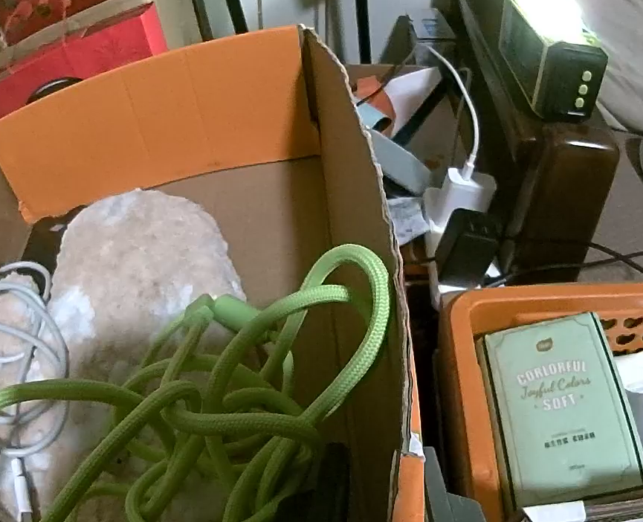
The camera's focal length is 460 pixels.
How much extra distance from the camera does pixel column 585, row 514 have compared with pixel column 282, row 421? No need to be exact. 39 millimeters.
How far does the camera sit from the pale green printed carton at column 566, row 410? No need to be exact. 221 millimeters.
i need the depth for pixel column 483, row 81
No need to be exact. 513 millimeters.
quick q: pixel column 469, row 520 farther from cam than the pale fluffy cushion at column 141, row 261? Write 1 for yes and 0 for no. 0
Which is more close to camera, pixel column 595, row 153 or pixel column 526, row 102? Pixel column 595, row 153.
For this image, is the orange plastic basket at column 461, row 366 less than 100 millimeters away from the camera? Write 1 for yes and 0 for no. 0
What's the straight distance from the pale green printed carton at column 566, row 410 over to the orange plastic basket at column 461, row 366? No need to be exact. 68 millimeters.
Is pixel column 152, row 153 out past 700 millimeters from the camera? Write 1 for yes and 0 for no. 0
